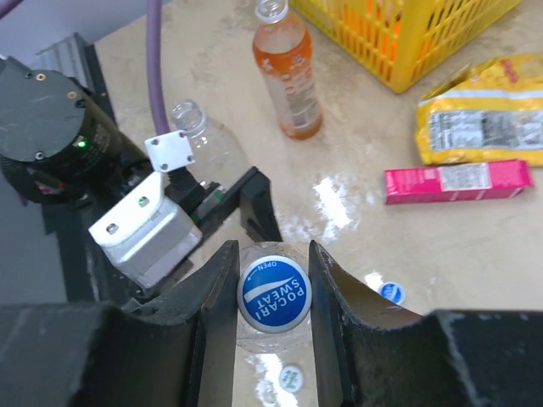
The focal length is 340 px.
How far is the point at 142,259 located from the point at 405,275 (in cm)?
33.7

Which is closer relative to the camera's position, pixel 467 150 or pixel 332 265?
pixel 332 265

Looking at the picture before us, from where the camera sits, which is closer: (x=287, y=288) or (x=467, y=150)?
(x=287, y=288)

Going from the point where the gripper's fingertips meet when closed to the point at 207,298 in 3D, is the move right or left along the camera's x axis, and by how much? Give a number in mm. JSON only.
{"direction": "left", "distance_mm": 17}

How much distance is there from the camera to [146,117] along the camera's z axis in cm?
57.7

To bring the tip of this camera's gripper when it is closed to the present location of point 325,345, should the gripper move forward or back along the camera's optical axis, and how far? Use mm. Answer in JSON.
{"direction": "back", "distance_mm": 48}

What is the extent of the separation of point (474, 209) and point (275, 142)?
11.30 inches

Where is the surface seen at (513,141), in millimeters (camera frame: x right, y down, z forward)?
(295, -85, 414)

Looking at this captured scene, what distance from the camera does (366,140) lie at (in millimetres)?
479

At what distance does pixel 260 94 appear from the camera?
0.543 metres

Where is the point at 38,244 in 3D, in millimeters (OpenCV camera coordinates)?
(-384, 58, 529)

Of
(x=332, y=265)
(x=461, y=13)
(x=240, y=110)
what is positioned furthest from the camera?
(x=240, y=110)

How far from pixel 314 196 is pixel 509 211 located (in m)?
0.244

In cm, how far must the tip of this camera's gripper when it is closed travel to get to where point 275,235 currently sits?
13.3

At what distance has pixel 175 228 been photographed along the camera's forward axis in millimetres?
168

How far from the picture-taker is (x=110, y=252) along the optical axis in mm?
159

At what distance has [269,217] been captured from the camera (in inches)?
10.40

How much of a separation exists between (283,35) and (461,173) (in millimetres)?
264

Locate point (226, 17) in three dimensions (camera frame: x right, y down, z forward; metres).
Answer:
(-0.095, -0.355, 0.614)

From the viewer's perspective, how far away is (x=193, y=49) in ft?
1.986

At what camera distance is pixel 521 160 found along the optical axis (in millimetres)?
395

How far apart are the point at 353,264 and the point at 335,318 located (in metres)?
0.355

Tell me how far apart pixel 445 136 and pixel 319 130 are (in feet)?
0.550

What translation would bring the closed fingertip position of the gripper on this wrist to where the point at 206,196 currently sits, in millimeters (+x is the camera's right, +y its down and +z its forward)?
(-46, -26, 73)

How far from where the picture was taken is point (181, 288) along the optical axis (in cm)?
9.3

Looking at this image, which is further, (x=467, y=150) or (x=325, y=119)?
(x=325, y=119)

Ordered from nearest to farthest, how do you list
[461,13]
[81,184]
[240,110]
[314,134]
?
1. [81,184]
2. [461,13]
3. [314,134]
4. [240,110]
